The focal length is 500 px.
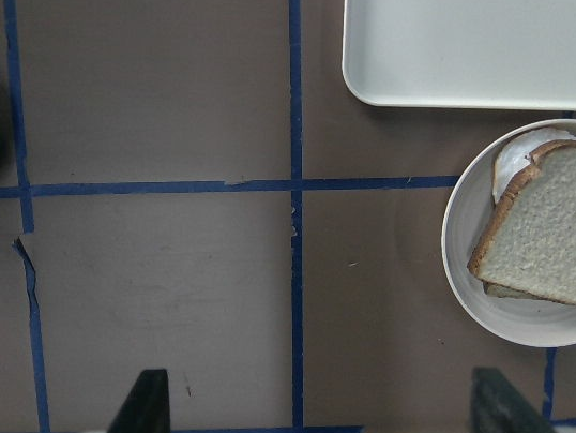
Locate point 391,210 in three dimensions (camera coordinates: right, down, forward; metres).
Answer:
(0.093, -0.005, 0.450)

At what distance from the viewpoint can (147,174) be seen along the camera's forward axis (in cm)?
43.7

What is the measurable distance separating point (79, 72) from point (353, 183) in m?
0.258

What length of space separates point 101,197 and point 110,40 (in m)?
0.137

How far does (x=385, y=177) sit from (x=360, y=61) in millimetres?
104

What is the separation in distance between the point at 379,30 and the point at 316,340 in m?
0.284

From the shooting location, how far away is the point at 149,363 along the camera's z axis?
468 millimetres

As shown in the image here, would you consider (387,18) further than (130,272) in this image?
No

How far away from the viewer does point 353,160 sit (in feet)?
1.445

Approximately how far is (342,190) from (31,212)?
27.9cm

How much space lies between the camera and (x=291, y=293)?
1.510ft

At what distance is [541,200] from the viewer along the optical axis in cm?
41.0

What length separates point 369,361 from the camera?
0.475 metres

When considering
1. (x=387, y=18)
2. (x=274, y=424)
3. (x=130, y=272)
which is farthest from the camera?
(x=274, y=424)

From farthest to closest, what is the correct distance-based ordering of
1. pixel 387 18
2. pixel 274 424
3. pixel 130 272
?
pixel 274 424 > pixel 130 272 > pixel 387 18

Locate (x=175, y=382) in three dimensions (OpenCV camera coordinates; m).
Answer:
(-0.107, 0.156, 0.472)

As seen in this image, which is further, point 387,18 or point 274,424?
point 274,424

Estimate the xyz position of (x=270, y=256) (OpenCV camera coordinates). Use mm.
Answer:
(-16, 37, 453)

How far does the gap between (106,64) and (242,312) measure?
0.251 meters

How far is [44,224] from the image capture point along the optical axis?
442 mm

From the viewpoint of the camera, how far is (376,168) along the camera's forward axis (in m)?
0.443

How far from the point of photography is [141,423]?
0.394ft

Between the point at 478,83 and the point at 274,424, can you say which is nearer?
the point at 478,83
